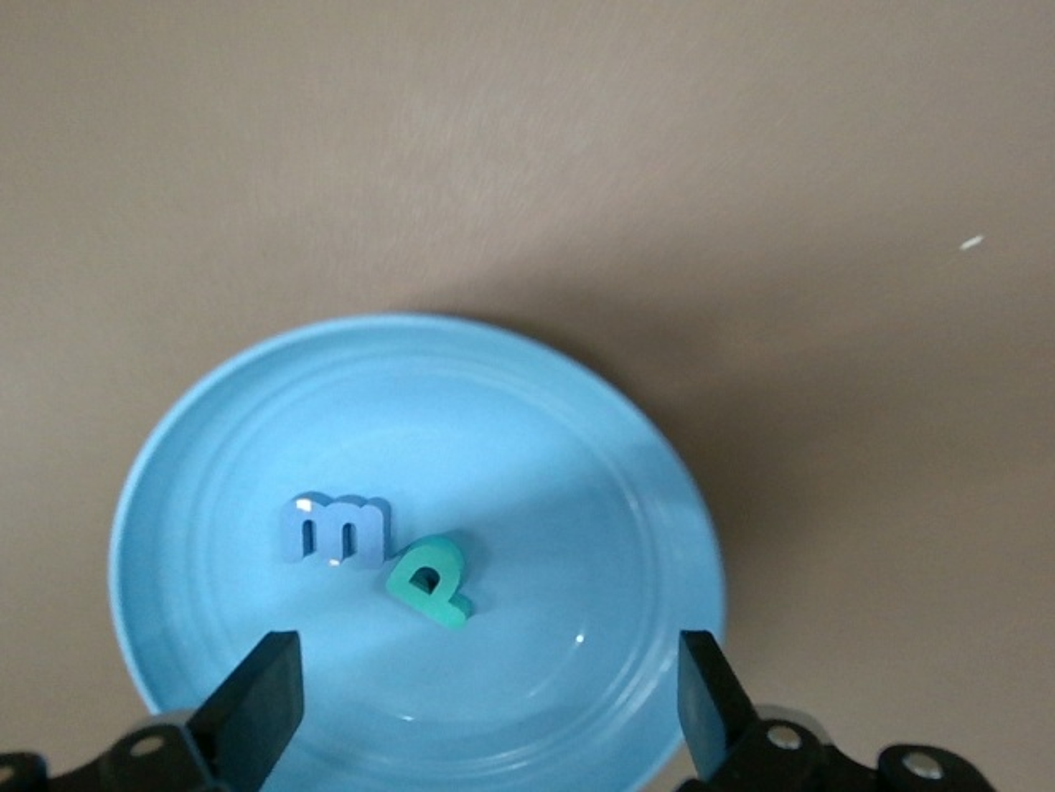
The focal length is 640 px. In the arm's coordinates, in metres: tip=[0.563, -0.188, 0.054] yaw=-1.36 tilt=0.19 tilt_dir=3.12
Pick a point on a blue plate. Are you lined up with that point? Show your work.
Blue plate: pixel (546, 429)
Where the gripper would land: (508, 544)
Error right in the image ~ 0.013 m
Error up in the image ~ 0.042 m
Image right, in the arm's axes = (cos(yaw), sin(yaw)) = (cos(-1.36), sin(-1.36)) = (0.209, -0.978)
Image up, in the arm's axes = (-sin(yaw), cos(yaw)) = (0.978, 0.209)
Move = error right * image right + error up * image up = 0.013 * (0.209, -0.978) + 0.042 * (0.978, 0.209) = (0.044, -0.004) m
Goal = tip + move = (0.563, -0.188) + (0.044, -0.004) = (0.607, -0.192) m
Distance to move = sqrt(0.044**2 + (-0.004)**2) = 0.044 m
Lined up (within 0.02 m)? 0.044 >= 0.02, so no
